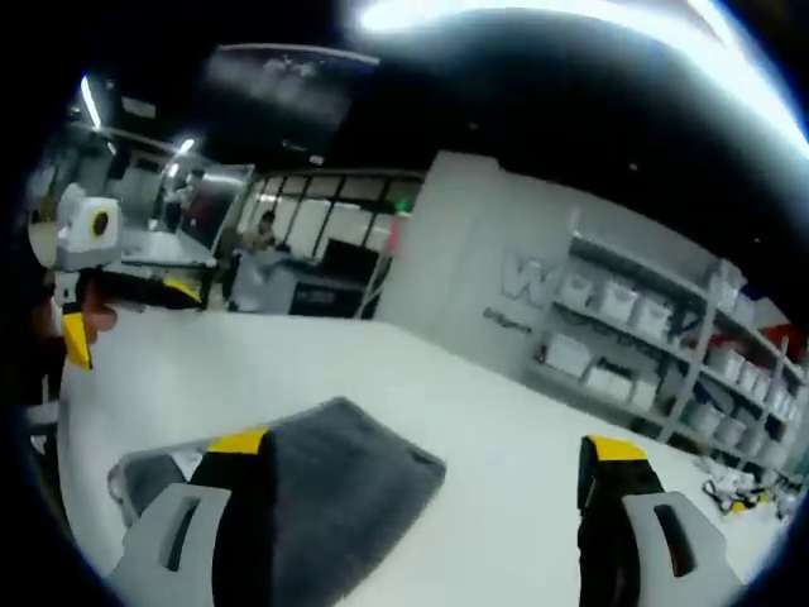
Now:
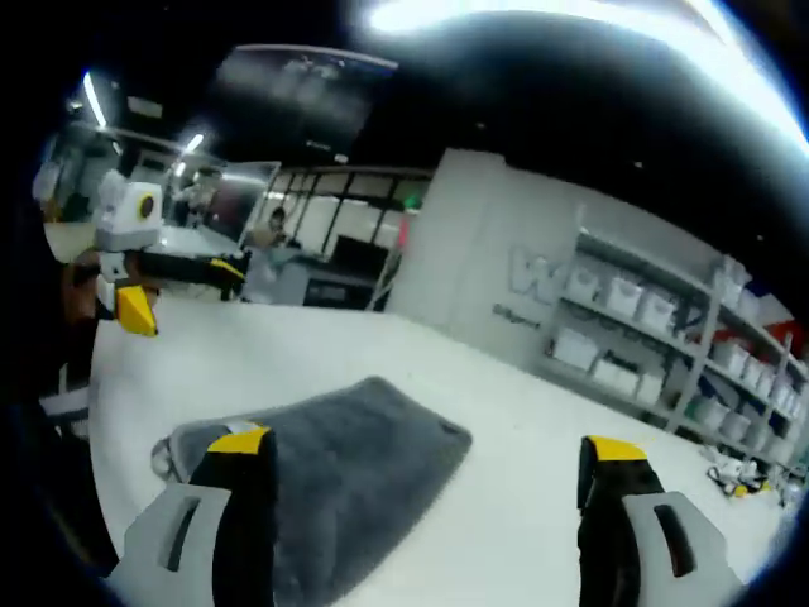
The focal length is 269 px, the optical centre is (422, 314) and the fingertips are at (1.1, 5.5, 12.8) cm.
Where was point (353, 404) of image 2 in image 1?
[316, 427]
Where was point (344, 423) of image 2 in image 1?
[306, 447]
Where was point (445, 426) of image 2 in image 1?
[416, 455]
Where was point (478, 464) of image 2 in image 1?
[453, 494]
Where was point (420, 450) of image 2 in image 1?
[388, 480]
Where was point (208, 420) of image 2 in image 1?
[155, 449]
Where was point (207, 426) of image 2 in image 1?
[153, 456]
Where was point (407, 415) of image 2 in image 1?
[374, 441]
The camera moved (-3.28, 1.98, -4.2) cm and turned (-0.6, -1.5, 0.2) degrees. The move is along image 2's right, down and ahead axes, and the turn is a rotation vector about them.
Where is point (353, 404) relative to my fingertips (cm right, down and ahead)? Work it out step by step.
Same point in image 1: (316, 427)
Lens distortion: too large to triangulate
Estimated depth: about 32.9 cm
Right of the camera: about -9.0 cm
Down from the camera: about 11.7 cm
Offset = (right, down, depth) - fingertips = (-9.0, 11.7, 32.9) - (1.1, 5.5, 12.8) = (-10.1, 6.2, 20.1) cm
Between the fingers? no
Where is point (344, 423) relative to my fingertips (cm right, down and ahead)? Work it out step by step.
Same point in image 1: (306, 447)
Lens distortion: too large to triangulate
Estimated depth: about 28.4 cm
Right of the camera: about -9.0 cm
Down from the camera: about 12.6 cm
Offset = (right, down, depth) - fingertips = (-9.0, 12.6, 28.4) - (1.1, 5.5, 12.8) = (-10.1, 7.1, 15.6) cm
Between the fingers? no
